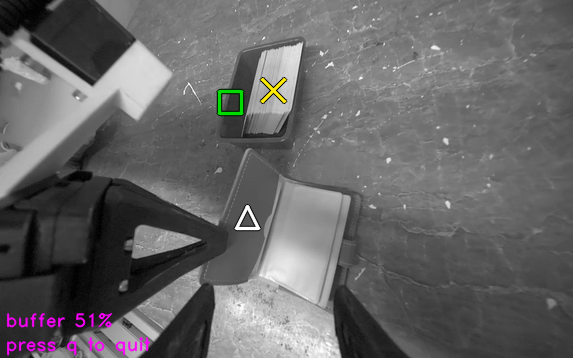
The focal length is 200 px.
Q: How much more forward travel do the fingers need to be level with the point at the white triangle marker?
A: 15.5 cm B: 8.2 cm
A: B
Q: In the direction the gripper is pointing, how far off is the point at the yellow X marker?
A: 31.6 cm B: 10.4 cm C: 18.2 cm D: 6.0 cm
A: C
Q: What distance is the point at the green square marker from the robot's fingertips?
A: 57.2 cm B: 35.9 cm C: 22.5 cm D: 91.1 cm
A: C
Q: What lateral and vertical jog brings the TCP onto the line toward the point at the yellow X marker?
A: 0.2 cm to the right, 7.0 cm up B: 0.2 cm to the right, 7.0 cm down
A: A
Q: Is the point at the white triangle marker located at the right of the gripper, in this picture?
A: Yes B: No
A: B
